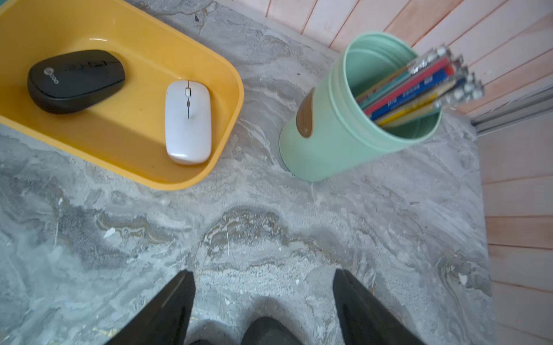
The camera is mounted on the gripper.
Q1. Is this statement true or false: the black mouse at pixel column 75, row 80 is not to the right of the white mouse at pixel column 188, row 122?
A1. true

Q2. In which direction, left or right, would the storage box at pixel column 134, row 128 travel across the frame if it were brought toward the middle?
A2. right

